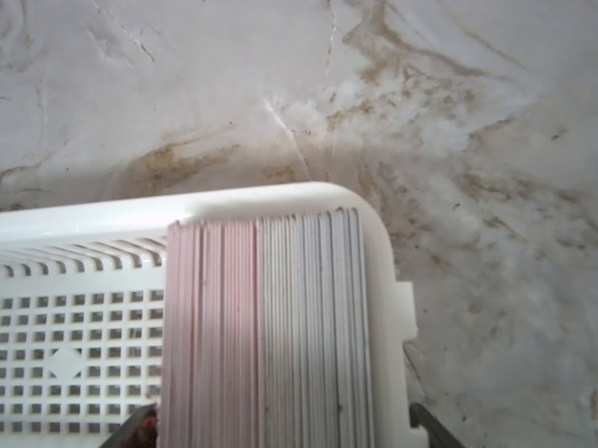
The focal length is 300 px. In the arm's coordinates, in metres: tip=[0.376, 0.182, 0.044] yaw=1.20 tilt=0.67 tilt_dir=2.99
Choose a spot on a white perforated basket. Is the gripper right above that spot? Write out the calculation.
White perforated basket: at (10, 312)
Spot straight below the gripper: (283, 423)
Gap right in the image ≈ -0.135 m
Gap up in the image ≈ 0.031 m
Image right, in the arm's axes = (cos(yaw), sin(yaw)) = (cos(1.20), sin(1.20)) = (0.362, 0.932)
Image up, in the arm's axes = (-sin(yaw), cos(yaw)) = (-0.932, 0.362)
Move = gap right * image right + gap up * image up = -0.135 * (0.362, 0.932) + 0.031 * (-0.932, 0.362) = (-0.078, -0.115) m
Goal = tip + move = (0.376, 0.182) + (-0.078, -0.115) = (0.298, 0.067) m
Length of the move = sqrt((-0.078)^2 + (-0.115)^2) = 0.139 m
Lined up (within 0.02 m)? 0.139 >= 0.02, so no
